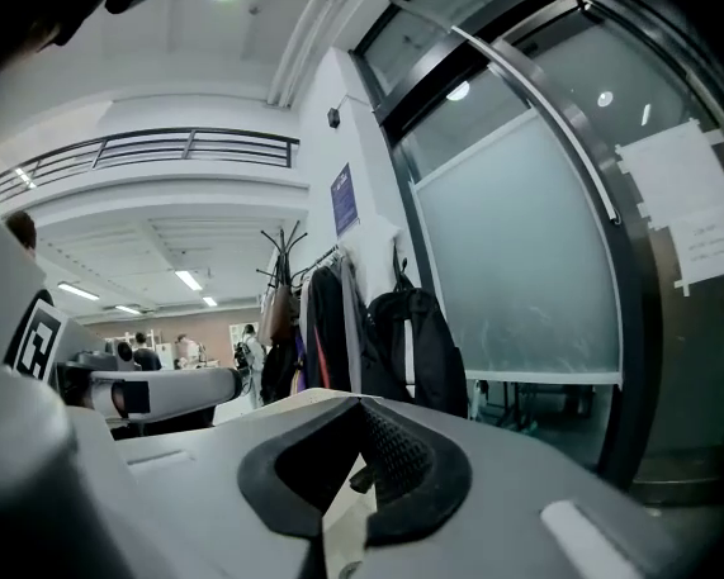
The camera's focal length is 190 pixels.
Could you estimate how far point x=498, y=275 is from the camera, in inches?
32.5 in

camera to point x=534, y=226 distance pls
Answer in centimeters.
66.8 cm

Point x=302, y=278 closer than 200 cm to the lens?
yes

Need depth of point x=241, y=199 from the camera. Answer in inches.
63.5 in

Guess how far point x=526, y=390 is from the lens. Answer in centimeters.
112.2 cm

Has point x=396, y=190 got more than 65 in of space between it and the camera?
no

